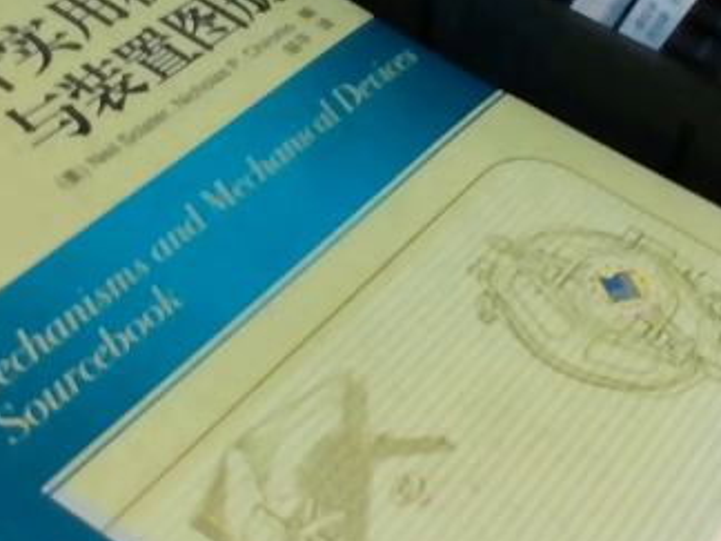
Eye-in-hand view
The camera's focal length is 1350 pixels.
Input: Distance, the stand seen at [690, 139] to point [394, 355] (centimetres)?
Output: Approx. 11.1 cm.
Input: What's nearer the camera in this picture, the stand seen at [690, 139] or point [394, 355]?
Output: Point [394, 355].
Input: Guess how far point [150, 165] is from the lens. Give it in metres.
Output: Approx. 0.334 m.
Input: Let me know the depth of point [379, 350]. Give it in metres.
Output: Approx. 0.302 m.
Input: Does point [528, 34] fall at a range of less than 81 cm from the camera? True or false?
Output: True.
